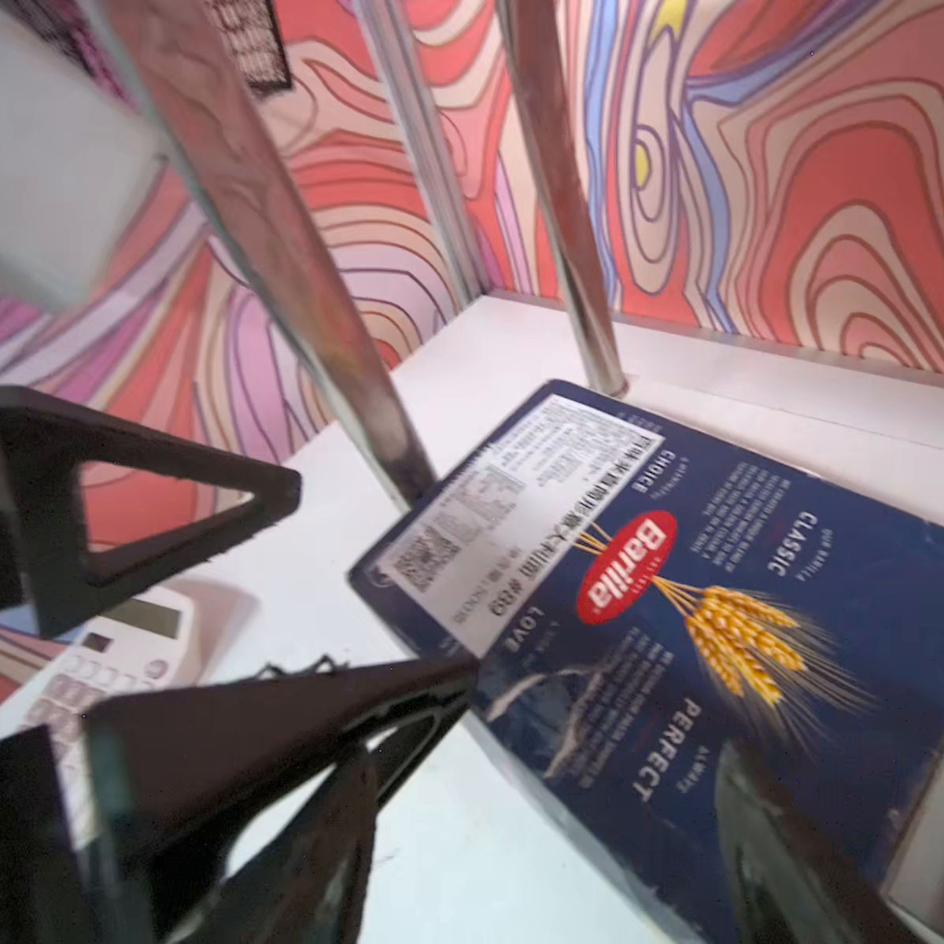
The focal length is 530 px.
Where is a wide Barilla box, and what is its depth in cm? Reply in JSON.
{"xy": [685, 598], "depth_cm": 19.6}
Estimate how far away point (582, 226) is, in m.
0.32
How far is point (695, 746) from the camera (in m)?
0.17
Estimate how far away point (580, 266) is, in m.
0.33
